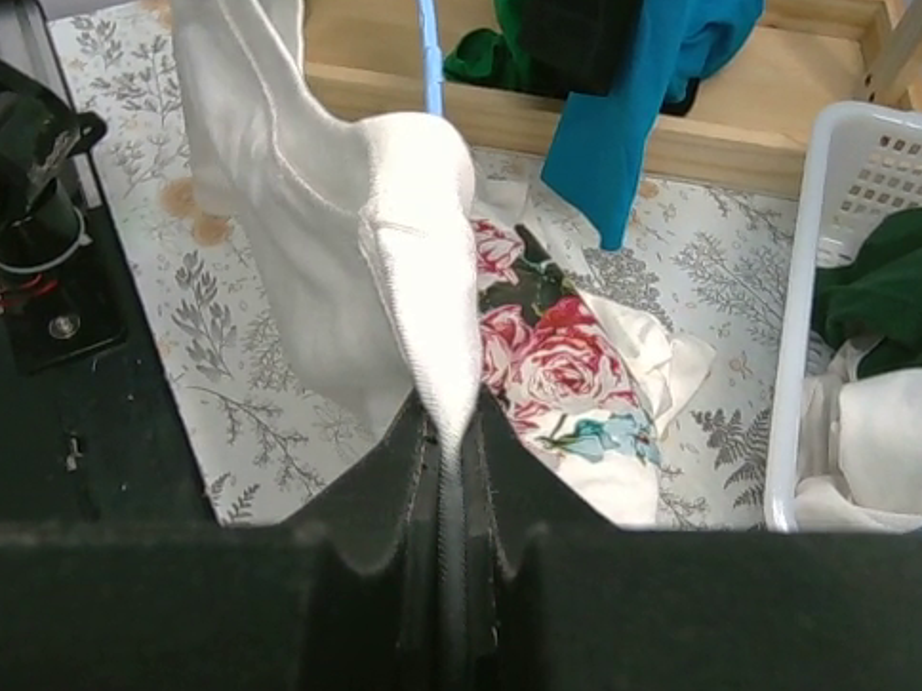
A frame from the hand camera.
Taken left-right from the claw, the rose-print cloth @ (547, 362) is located 1.9 in right.
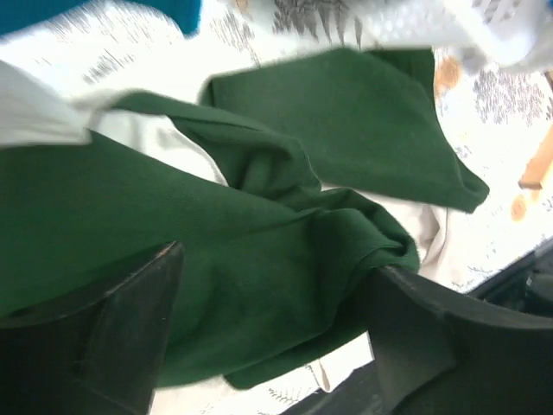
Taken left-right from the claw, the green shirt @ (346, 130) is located 2.1 in right.
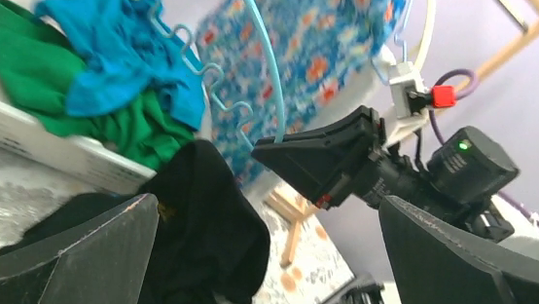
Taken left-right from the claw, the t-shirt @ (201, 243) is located 3.2 in left.
